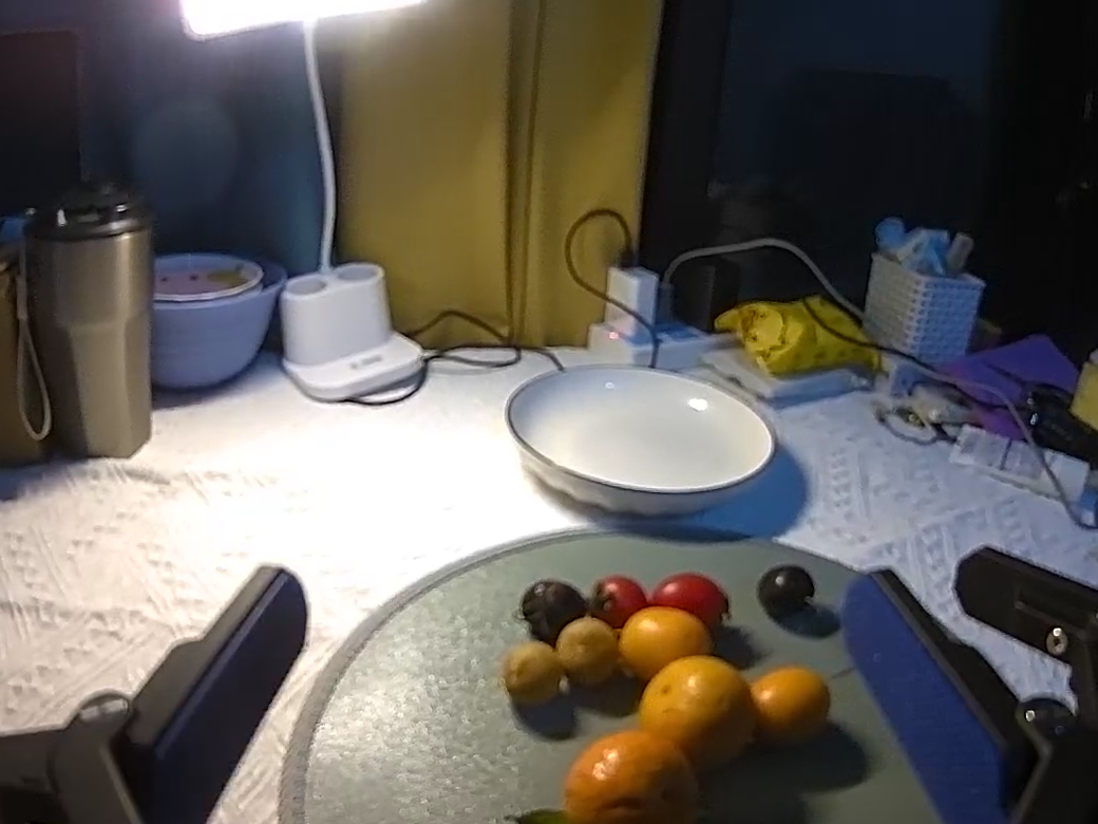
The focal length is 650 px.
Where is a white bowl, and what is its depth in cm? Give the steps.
Pixel: (656, 443)
Opposite edges: (512, 433), (774, 450)
Size in pixels = sqrt((774 - 512)**2 + (450 - 433)**2) = 263 px
Actual size ~ 17.1 cm
Distance from the camera = focal length * actual size / size in pixels = 650 * 17.1 / 263 = 42.3 cm
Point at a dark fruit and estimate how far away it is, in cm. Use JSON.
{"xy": [614, 600], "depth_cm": 26.8}
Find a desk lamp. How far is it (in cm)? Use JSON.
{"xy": [344, 348], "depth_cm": 50.0}
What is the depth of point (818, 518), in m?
0.383
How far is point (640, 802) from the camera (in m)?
0.163
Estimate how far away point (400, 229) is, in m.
0.524
